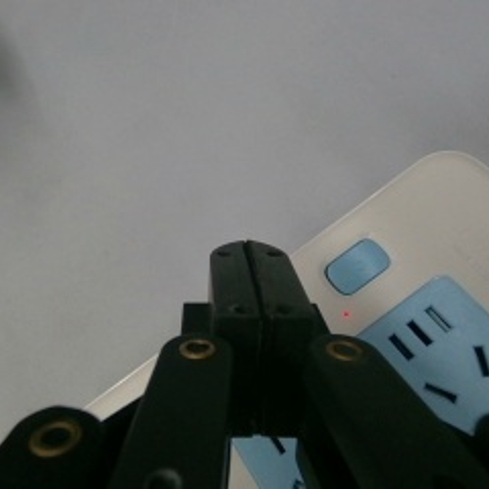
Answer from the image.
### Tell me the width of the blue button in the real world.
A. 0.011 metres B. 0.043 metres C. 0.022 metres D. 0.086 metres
A

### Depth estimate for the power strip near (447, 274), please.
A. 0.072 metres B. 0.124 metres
B

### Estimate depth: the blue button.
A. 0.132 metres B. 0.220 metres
A

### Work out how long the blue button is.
0.018 metres

